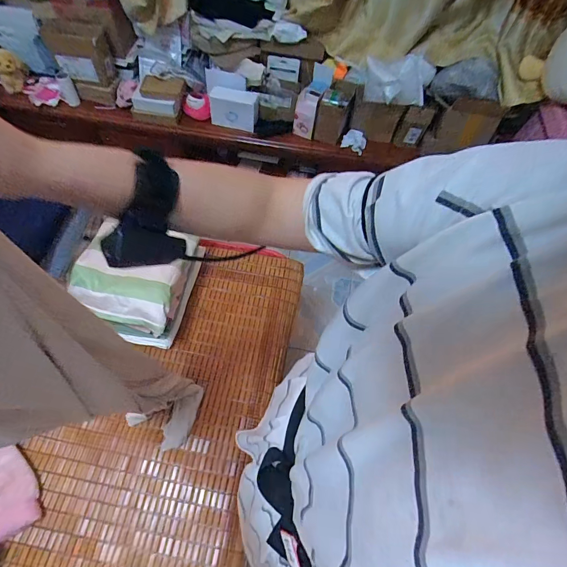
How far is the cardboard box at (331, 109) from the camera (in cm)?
117.6
